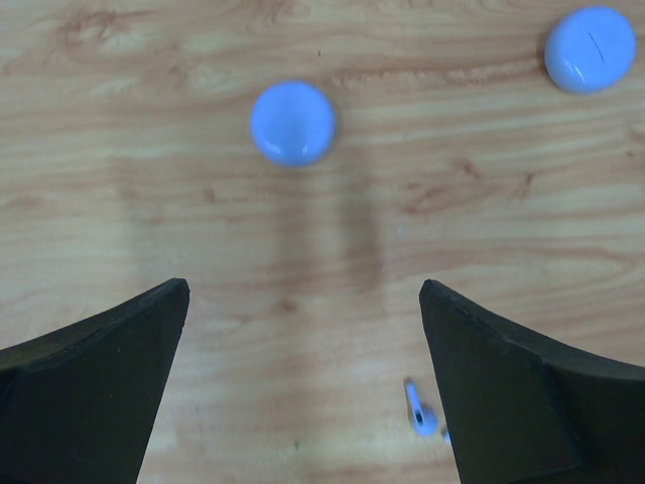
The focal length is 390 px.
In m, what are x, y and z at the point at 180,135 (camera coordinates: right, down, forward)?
(-0.085, -0.064, 0.240)

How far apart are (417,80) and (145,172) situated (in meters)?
0.18

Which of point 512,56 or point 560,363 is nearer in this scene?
point 560,363

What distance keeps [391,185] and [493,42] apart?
111 mm

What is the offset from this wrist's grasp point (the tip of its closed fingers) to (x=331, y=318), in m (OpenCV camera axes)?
(0.014, 0.029, 0.096)

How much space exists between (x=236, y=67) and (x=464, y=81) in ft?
0.47

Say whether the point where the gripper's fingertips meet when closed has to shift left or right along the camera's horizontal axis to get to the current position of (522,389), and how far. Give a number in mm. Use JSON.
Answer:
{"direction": "right", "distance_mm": 47}

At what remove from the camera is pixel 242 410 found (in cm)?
24.4

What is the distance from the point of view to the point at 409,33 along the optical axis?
243mm

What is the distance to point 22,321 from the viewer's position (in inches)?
9.42

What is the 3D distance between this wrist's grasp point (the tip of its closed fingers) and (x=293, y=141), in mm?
107

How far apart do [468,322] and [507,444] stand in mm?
30

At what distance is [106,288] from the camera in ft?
0.79

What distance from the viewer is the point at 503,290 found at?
24.8 centimetres

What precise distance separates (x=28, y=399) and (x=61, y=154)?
0.21m

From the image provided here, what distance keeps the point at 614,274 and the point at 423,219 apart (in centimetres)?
12.9

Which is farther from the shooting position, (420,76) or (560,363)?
(420,76)

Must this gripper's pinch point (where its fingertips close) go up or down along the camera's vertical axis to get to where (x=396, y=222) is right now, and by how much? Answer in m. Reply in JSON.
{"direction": "up", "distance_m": 0.030}

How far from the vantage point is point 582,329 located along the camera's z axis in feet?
0.82

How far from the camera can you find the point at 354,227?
0.801ft

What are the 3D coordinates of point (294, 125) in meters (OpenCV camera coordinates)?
(-0.014, -0.065, 0.223)

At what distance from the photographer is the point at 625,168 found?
249 mm

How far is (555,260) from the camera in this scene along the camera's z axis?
0.814 feet

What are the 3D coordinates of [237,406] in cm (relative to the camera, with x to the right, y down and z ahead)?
(-5.1, 10.5, 24.4)

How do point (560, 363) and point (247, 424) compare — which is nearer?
point (560, 363)
